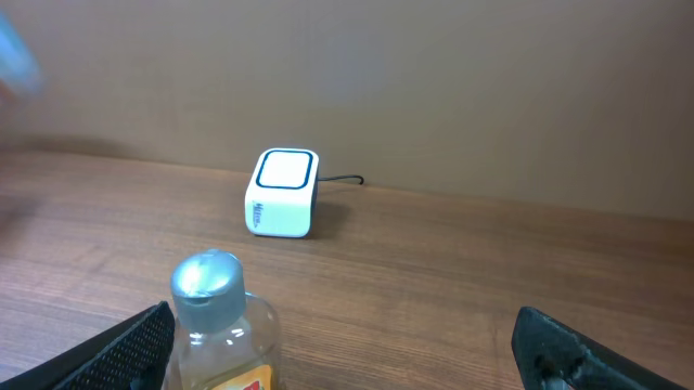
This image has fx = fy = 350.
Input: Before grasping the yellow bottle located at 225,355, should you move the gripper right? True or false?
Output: false
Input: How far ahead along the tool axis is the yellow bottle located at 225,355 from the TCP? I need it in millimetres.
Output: roughly 45 mm
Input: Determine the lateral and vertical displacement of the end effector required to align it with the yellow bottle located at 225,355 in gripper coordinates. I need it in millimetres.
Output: left: 56 mm and down: 66 mm
